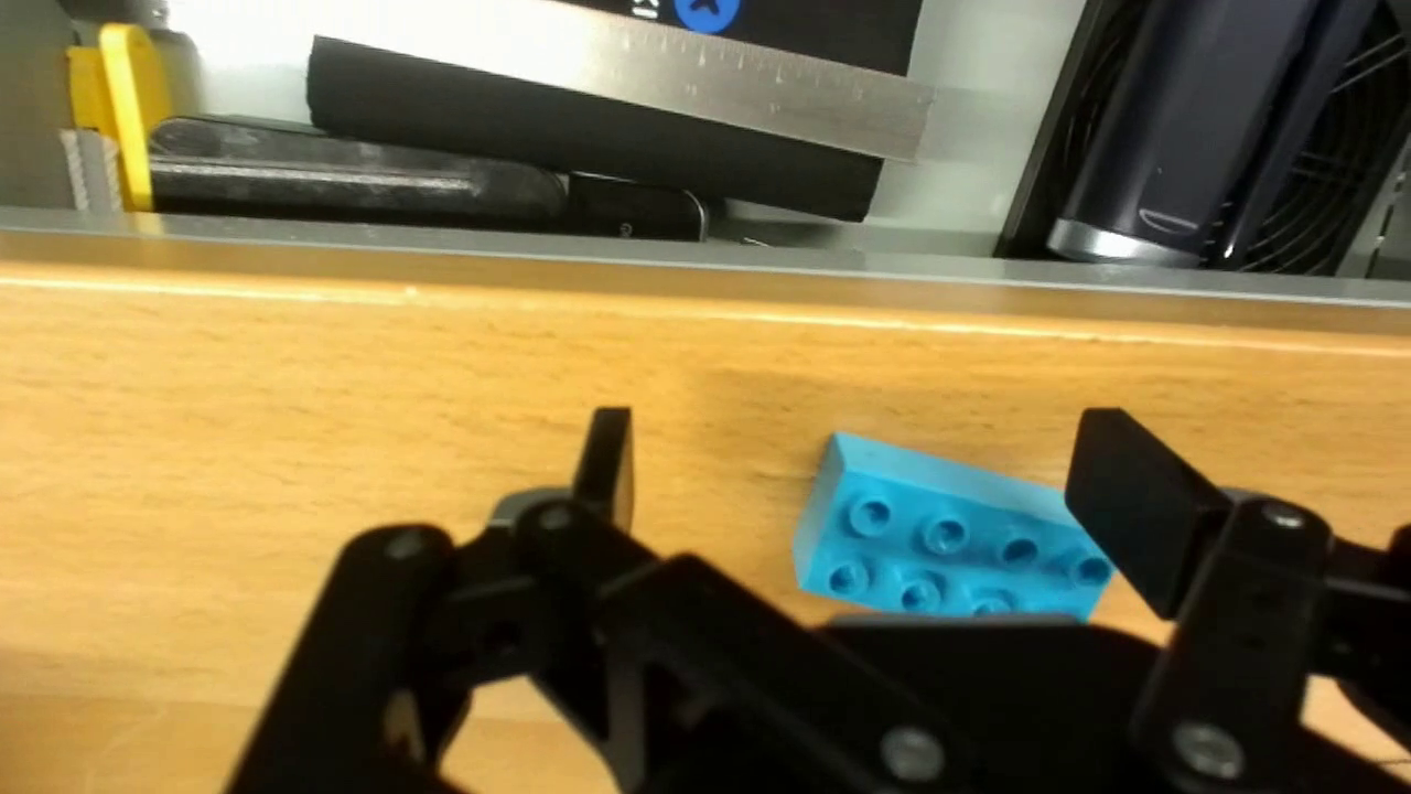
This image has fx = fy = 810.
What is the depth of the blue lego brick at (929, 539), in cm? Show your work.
True size ≈ 6.7 cm
Endpoints: (806, 507), (1106, 585)
Size in pixels = √((1106 - 806)² + (585 - 507)²) = 310 px
Distance from the camera = focal length · true size / size in pixels = 810 · 6.7 / 310 = 17.5 cm
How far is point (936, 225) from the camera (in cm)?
32.7
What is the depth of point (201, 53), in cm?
29.6
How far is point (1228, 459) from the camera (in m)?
0.188
